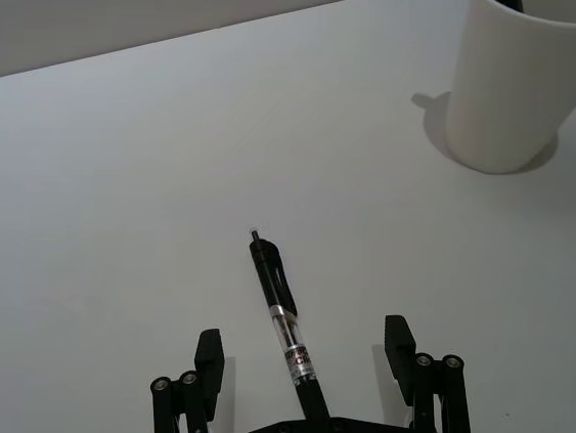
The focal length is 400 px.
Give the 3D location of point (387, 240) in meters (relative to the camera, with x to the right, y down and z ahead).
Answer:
(0.060, 0.014, 0.243)

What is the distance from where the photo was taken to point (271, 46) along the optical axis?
36.0cm

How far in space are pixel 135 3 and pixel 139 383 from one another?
1.020 ft

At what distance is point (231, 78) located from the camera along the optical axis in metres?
0.336

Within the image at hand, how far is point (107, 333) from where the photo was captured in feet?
0.727

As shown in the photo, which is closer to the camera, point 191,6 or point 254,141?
point 254,141

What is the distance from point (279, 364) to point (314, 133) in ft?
0.541

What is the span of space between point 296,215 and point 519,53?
147mm

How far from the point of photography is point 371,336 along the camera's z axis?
0.695 ft

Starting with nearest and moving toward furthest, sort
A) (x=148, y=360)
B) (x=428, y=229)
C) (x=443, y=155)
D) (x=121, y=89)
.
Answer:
(x=148, y=360)
(x=428, y=229)
(x=443, y=155)
(x=121, y=89)

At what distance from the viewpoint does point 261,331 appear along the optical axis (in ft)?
0.718

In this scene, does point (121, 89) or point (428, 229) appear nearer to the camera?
point (428, 229)

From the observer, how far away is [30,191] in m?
0.276

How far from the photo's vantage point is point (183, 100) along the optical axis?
323 mm

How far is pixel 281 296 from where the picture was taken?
0.734ft

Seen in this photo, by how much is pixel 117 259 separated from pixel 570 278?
0.262m

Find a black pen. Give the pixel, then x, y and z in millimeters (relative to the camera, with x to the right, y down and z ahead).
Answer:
(282,310), at (-3, 51, 220)

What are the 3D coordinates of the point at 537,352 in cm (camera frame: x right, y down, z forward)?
(12.5, 6.8, 20.3)

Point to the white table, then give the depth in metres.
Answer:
[113,220], 0.261 metres
